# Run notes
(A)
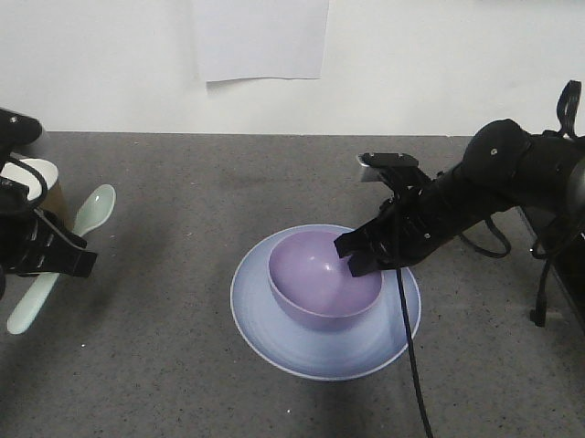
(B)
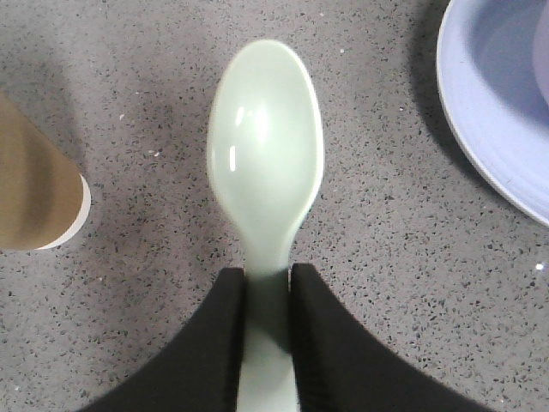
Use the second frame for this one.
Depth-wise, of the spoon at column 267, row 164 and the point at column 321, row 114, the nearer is the spoon at column 267, row 164.
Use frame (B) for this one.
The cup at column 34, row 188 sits 20.8 centimetres from the camera.
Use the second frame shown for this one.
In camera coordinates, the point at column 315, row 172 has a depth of 12.2 centimetres.
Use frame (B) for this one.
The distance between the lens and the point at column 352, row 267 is 25.9 centimetres.
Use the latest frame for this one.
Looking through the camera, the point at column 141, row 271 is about 26.4 centimetres away.
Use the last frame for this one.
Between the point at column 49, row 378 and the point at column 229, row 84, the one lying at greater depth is the point at column 49, row 378.
